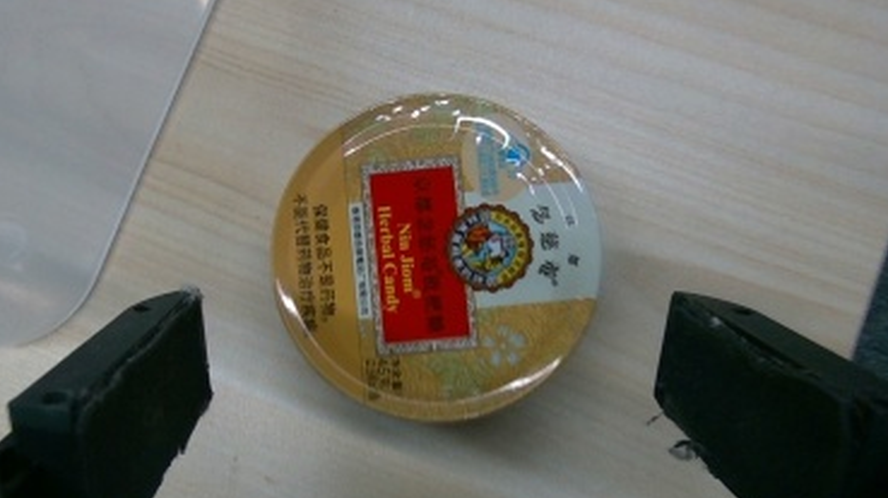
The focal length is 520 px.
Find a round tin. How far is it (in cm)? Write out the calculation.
Position in the image: (436, 253)
Endpoints: (321, 372), (553, 140)
Size in the image = sqrt((553 - 321)^2 + (372 - 140)^2) = 328 px
Physical size: about 6.9 cm
Depth = focal length * physical size / size in the image = 520 * 6.9 / 328 = 10.9 cm
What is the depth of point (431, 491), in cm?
13.1
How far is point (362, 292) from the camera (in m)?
0.109
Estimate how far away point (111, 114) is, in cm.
14.2
